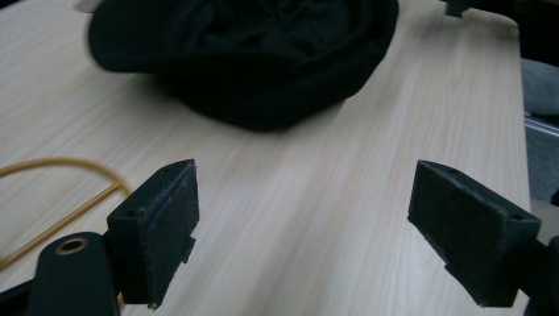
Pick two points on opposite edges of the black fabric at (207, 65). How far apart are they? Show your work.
Physical size ≈ 21.5 cm
Edge pixels: (99, 65), (377, 65)
Size in the image = 377 − 99 = 278 px
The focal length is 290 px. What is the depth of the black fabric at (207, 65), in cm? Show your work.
Depth = focal length × physical size ÷ size in the image = 290 × 21.5 ÷ 278 = 22.4 cm
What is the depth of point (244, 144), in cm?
24.4
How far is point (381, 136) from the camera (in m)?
0.26
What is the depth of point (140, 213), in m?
0.06
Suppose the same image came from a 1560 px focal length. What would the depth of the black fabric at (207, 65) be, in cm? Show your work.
Depth = focal length × physical size ÷ size in the image = 1560 × 21.5 ÷ 278 = 120.6 cm
